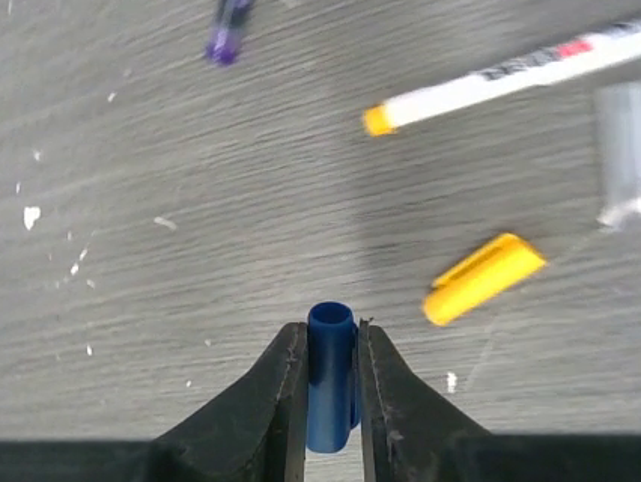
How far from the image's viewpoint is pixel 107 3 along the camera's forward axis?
212mm

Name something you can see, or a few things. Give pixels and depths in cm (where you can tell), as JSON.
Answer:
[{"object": "yellow cap", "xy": [482, 279], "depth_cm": 18.9}, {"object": "blue pen cap", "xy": [328, 369], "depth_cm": 13.9}, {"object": "clear cap", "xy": [629, 134]}]

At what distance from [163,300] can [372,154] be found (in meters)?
0.11

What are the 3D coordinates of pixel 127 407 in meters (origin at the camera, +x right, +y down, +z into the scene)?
(-0.087, 0.075, 0.265)

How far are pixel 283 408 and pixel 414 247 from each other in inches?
4.80

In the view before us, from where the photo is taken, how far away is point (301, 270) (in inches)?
8.62

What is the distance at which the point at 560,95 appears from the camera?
175 millimetres

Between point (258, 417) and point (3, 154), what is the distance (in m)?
0.21

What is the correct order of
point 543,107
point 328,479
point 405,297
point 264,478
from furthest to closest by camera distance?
point 328,479 > point 405,297 > point 543,107 > point 264,478

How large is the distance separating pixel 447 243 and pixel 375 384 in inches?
4.27

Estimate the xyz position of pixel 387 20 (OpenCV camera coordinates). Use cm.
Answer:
(2.1, -6.8, 18.5)

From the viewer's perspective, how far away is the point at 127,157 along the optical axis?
0.747 feet

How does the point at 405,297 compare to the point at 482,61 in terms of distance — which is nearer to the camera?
the point at 482,61

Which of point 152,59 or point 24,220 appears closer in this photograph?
point 152,59

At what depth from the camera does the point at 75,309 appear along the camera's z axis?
0.26 m

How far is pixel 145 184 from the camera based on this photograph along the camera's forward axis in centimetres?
22.9

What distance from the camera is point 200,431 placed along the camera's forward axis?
8.0 centimetres

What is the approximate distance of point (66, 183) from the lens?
0.24 metres
